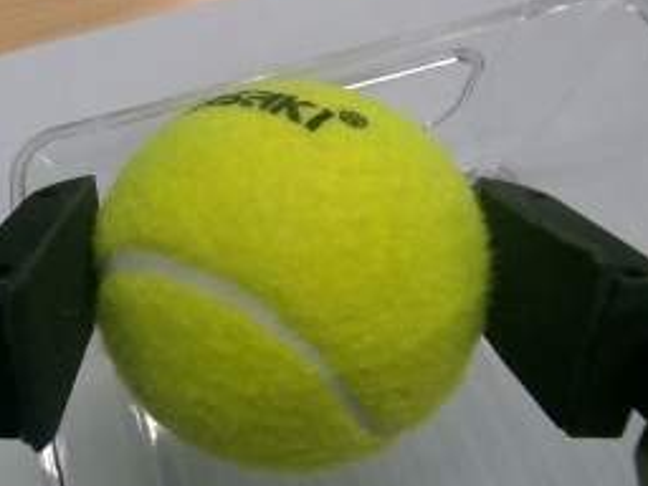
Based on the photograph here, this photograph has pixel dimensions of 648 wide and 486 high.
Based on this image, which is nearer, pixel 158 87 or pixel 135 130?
pixel 135 130

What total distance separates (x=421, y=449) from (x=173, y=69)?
17.4 cm

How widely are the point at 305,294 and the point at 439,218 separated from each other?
2.6cm

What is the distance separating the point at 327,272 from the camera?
3.01 inches

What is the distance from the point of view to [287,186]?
7.9 cm

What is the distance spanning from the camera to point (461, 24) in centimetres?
14.7

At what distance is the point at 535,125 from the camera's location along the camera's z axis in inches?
8.85

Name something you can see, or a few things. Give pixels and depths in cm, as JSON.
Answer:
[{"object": "ball", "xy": [292, 272], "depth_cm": 7.6}]

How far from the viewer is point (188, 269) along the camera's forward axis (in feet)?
0.258

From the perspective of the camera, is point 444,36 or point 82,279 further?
point 444,36

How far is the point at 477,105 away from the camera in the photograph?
0.226 m

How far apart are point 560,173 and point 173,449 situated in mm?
168

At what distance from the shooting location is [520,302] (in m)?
0.099

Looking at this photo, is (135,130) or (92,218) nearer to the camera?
(92,218)

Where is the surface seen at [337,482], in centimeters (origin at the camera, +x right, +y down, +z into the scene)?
(0.4, 7.2, 16.4)

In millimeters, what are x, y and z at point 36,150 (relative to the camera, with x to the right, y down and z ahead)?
(-66, -21, 118)

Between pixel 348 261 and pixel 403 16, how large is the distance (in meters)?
0.200

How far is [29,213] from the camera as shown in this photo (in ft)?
0.283
